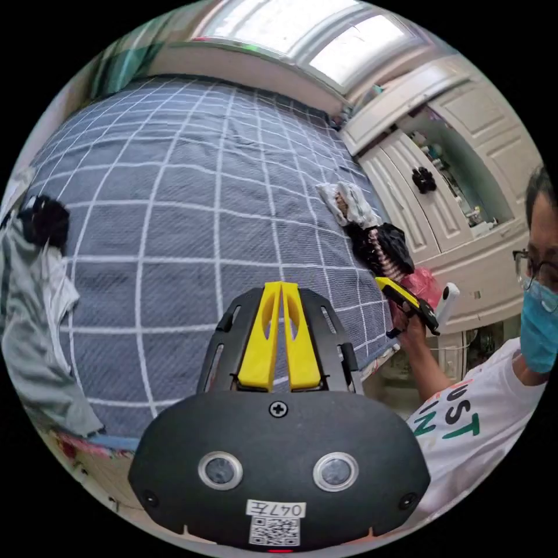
Q: Give me the depth of the point at (x=388, y=169).
A: 104.6 cm
Q: distance camera the bed near (x=192, y=191)
A: 45.7 cm
Q: How far does the point at (x=204, y=331) lie from the point of view of this shot?
A: 38.3 cm
Q: Tell me how far into the scene the point at (x=226, y=221) sits, measured from the camera.
A: 50.1 cm
